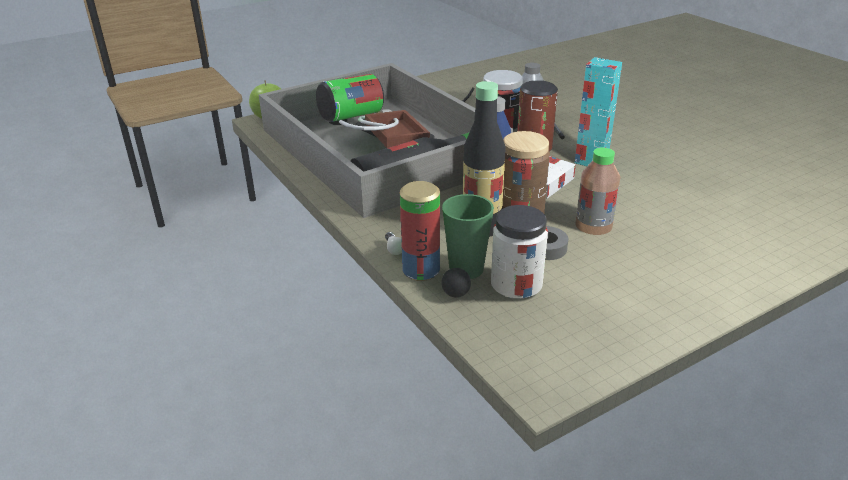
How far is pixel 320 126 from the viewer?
1.418 meters

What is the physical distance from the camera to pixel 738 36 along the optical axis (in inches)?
73.08

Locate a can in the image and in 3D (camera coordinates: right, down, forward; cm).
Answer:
(538, 108), at (20.1, -23.1, 125.3)

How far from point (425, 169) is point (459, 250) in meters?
0.237

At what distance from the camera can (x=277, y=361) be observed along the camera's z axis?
2.188 meters

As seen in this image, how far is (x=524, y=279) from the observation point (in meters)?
0.934

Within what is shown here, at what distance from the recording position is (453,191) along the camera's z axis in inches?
47.33

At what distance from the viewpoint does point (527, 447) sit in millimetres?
1901

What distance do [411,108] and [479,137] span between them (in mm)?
502

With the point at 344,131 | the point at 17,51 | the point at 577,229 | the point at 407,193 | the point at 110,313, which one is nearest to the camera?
the point at 407,193

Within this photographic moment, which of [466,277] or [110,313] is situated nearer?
[466,277]

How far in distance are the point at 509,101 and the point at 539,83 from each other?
0.298ft

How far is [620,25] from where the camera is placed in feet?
13.029

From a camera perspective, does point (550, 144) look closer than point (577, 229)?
No

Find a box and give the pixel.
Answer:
(597,108)

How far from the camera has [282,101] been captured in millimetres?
1395

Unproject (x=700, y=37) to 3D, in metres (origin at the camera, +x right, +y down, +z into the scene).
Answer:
(0.718, -0.526, 1.853)

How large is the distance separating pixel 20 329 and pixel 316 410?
107.4 centimetres

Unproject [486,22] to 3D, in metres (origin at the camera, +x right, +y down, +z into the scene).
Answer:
(0.440, -1.530, 5.023)
